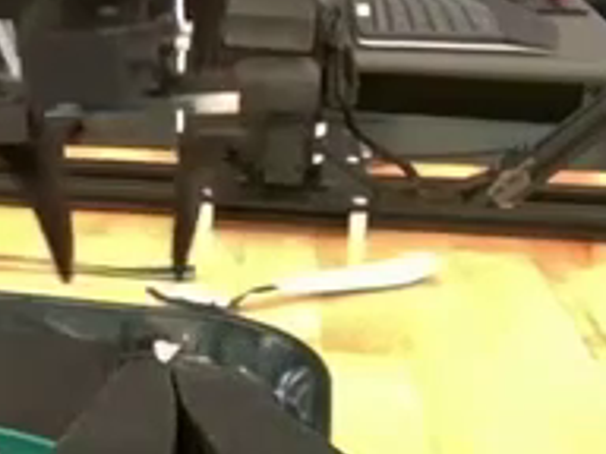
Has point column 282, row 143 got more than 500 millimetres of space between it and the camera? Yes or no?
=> yes
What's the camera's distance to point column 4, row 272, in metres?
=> approx. 0.626 metres
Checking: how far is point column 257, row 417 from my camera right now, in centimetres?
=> approx. 9.0 centimetres
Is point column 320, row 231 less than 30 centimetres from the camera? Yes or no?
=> no
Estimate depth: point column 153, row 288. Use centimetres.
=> approx. 61.8 centimetres
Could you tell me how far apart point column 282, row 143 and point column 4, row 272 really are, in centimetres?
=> approx. 22.7 centimetres
